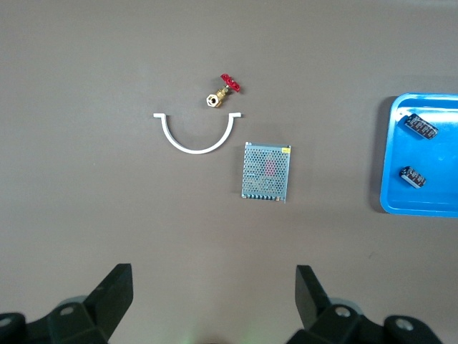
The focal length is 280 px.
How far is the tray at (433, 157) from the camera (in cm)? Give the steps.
Physical size ≈ 26.2 cm
Edges: (418, 215), (421, 94)
Size in the image = √((421 − 418)² + (215 − 94)²) = 121 px
Depth = focal length × physical size ÷ size in the image = 280 × 26.2 ÷ 121 = 60.6 cm
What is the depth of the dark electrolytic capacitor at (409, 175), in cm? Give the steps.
Physical size ≈ 5.6 cm
Edges: (402, 169), (422, 185)
Size in the image = √((422 − 402)² + (185 − 169)²) = 26 px
Depth = focal length × physical size ÷ size in the image = 280 × 5.6 ÷ 26 = 60.3 cm
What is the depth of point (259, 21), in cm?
60.5
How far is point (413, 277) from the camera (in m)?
0.66
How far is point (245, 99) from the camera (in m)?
0.63
